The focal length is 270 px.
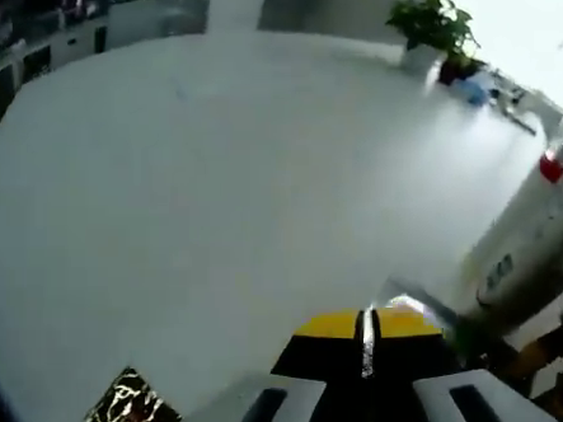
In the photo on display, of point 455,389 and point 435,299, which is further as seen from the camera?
point 435,299

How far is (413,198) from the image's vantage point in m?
0.268

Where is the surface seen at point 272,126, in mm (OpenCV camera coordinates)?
(-15, -109, 343)

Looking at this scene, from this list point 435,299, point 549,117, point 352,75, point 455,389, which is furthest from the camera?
point 549,117

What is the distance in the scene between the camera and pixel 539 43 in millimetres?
1020

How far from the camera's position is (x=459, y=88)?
70.5 centimetres

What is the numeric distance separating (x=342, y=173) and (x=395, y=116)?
24.6 cm

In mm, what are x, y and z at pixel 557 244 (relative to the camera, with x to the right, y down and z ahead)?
(142, 22, 86)

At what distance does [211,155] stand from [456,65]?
0.995 meters

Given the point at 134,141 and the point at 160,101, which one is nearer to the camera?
the point at 134,141

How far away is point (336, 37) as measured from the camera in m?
1.122

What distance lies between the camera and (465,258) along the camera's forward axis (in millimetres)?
209

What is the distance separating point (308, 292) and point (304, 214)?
7.7 centimetres

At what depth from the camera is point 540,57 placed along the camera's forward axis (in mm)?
1070

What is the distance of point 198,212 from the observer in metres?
0.225

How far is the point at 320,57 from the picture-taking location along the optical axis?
2.314 ft

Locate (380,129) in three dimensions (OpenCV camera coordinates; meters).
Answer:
(0.151, -0.128, 0.386)

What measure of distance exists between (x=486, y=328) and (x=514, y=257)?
6.9 cm

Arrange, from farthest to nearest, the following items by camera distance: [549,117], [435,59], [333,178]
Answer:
[549,117] > [435,59] > [333,178]

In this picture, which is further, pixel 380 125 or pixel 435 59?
pixel 435 59

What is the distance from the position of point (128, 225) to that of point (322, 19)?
2.608 m

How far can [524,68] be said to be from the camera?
4.014 ft

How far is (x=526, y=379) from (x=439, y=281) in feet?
0.403
